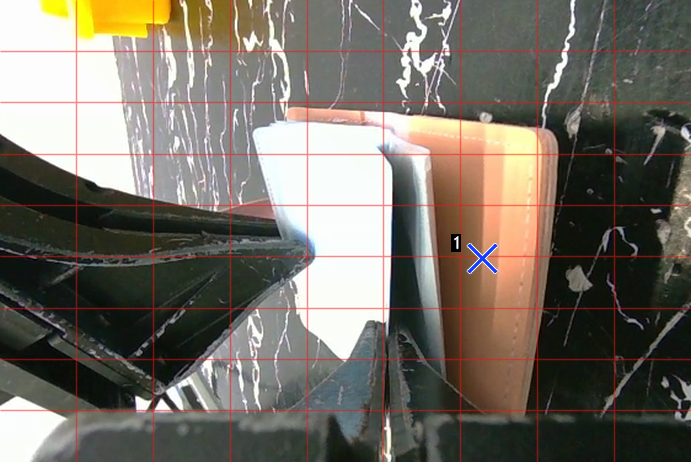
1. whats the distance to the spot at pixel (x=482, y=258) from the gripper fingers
Roughly 4.3cm
